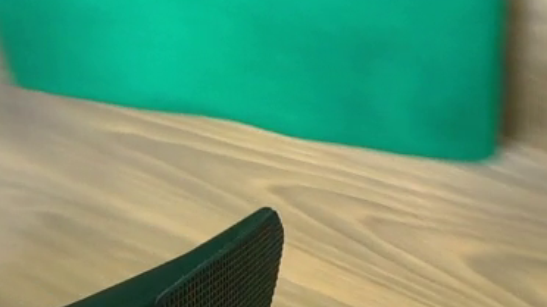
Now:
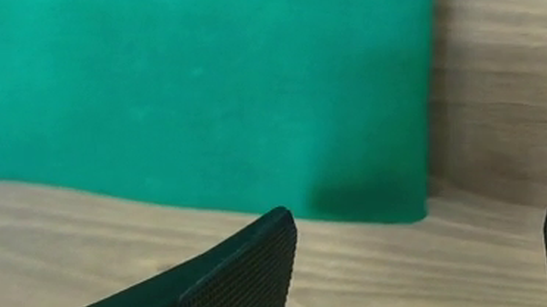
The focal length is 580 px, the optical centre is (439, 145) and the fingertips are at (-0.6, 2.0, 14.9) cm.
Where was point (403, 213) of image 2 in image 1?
[471, 154]
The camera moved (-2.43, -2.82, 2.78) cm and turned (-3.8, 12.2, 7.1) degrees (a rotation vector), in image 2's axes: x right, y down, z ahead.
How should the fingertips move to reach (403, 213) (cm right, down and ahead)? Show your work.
In image 1: (471, 154)
Lens distortion: small
Corrected for the turn = (471, 154) rotated by (3.8, -12.2, -7.1) degrees = (345, 119)
Parallax in y = 119 - 213 = -94 px
Pixels from centre = 119 - 145 = -26 px
Depth = (focal length · move down - pixels from centre · move ahead) / parallax = (580 · (-2.82) - (-26) · 2.78) / (-94) = (-1635.6 - (-72.28)) / (-94) = -1563.32 / (-94) = 16.6 cm
Right of the camera = (x - centre x) · depth / focal length = (403 - 439) · 16.6 / 580 = -1.0 cm
Down from the camera = (y - centre y) · depth / focal length = (213 - 145) · 16.6 / 580 = 1.9 cm
Offset = (right, down, depth) - fingertips = (-1.0, 1.9, 16.6) - (-0.6, 2.0, 14.9) = (-0.4, -0.1, 1.7) cm
Between the fingers? maybe
